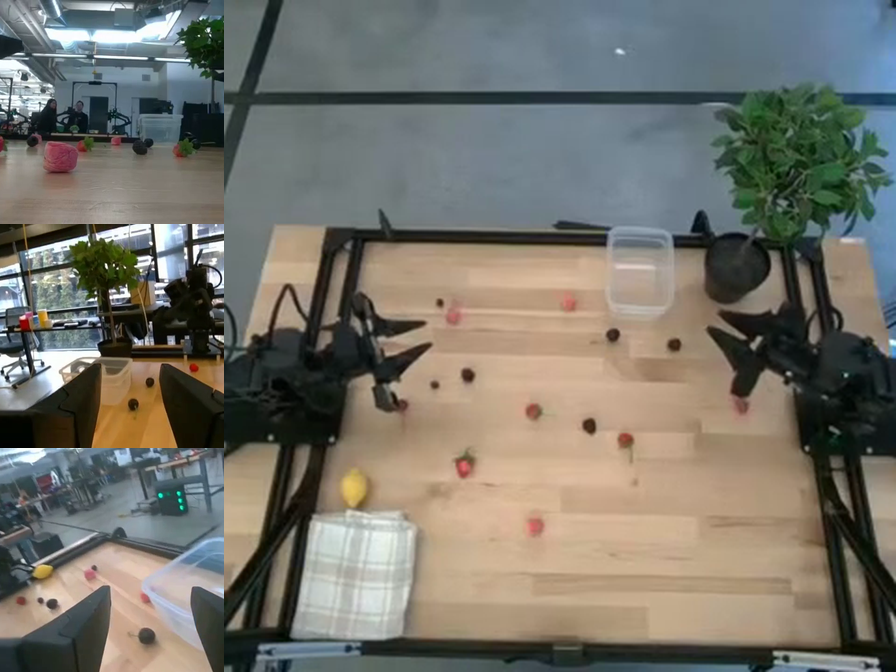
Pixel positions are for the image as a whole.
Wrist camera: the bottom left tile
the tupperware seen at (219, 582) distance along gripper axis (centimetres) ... 24.9
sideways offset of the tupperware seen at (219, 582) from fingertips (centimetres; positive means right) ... 14.4
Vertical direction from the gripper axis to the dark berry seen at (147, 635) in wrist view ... down
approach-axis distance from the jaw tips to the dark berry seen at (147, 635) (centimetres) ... 15.5
